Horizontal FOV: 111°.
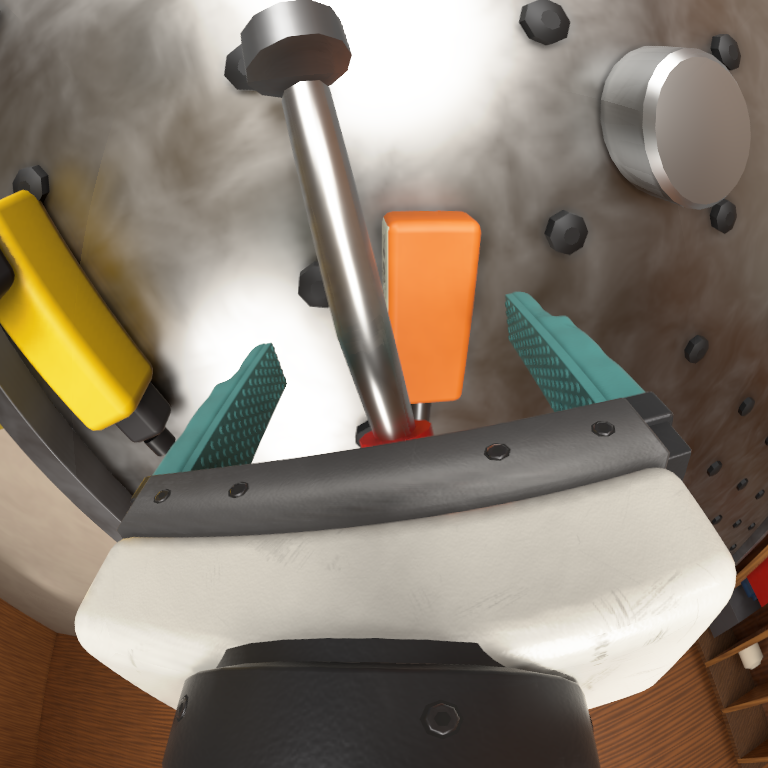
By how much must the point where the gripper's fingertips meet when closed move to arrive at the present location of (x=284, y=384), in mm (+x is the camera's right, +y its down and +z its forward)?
(-52, 21, 6)

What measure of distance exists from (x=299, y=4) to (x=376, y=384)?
0.126 meters

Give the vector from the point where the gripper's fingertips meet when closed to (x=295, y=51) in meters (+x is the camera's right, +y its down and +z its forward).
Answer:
(-0.030, -0.080, -0.096)

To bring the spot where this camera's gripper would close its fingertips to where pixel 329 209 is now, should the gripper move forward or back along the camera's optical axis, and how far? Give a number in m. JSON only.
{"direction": "back", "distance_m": 0.084}

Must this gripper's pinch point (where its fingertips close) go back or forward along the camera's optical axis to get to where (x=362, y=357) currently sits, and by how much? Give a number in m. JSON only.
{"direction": "back", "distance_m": 0.073}

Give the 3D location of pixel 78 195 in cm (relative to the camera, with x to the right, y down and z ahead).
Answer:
(-18.1, -11.2, 16.8)

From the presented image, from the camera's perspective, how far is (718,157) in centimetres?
14.4

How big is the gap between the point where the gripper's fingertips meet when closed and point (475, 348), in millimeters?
104

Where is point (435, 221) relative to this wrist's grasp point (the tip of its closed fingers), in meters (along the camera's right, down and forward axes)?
(0.023, -0.061, 0.001)

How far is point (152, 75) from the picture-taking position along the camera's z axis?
138 mm

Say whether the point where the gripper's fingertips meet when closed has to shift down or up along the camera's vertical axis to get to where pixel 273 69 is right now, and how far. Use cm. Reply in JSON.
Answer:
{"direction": "up", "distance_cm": 7.9}

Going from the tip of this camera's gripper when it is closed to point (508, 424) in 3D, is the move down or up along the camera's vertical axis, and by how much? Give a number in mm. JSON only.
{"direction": "down", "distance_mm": 28}

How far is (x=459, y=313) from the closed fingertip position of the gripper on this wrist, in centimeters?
5.4

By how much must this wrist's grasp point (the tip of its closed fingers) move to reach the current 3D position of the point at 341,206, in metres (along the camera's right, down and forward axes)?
(-0.015, -0.028, -0.083)

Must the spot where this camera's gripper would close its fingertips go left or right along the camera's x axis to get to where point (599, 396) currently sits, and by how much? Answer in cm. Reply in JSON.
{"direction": "right", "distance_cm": 5.2}

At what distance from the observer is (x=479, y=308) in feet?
0.821

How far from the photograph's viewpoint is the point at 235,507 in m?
0.070

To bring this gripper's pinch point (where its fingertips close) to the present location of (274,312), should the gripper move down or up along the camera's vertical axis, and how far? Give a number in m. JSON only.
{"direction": "up", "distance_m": 0.024}
